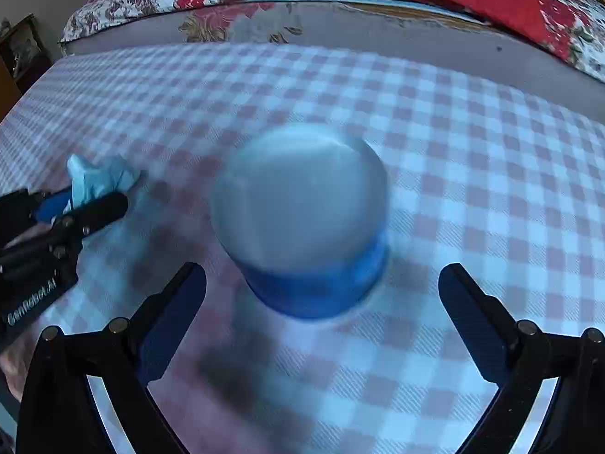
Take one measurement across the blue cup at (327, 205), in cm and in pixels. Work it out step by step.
True size ≈ 6.4 cm
Edges: (237, 265), (384, 168)
Apparent size = sqrt((384 - 237)^2 + (265 - 168)^2) = 176 px
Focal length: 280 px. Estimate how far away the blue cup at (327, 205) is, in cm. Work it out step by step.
Depth = focal length * true size / apparent size = 280 * 6.4 / 176 = 10.2 cm
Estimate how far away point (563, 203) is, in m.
0.137
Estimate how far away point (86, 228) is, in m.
0.114
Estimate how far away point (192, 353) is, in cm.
11.2
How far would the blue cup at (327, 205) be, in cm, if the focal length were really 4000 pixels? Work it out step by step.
Depth = focal length * true size / apparent size = 4000 * 6.4 / 176 = 145.5 cm
